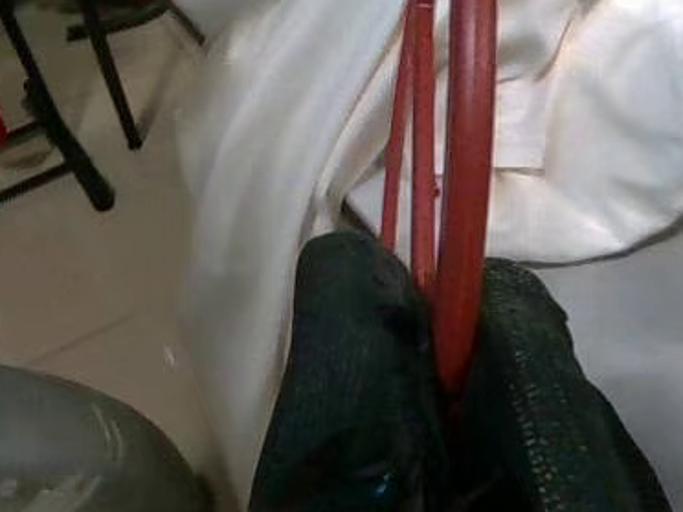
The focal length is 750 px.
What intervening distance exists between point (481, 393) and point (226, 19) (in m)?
0.393

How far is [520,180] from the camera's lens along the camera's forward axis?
0.298 meters

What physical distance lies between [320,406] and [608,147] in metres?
0.255

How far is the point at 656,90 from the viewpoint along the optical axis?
0.927 ft

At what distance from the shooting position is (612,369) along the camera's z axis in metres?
0.267

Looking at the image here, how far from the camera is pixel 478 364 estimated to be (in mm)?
71

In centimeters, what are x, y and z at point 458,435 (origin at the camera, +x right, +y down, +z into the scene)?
(1.1, 1.7, 7.0)

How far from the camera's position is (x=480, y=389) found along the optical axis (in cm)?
6.9

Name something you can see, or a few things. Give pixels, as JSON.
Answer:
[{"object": "red wires", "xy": [456, 134]}]

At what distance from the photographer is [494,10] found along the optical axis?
0.068 metres

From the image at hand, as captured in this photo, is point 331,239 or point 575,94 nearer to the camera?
point 331,239

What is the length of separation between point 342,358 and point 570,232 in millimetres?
239

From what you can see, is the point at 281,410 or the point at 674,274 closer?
the point at 281,410

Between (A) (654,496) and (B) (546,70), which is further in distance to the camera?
(B) (546,70)

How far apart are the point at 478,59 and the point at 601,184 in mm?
238

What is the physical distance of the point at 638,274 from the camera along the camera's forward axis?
27.7 cm

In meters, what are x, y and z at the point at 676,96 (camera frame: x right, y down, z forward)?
(0.128, -0.061, 0.277)

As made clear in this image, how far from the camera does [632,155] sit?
11.17 inches
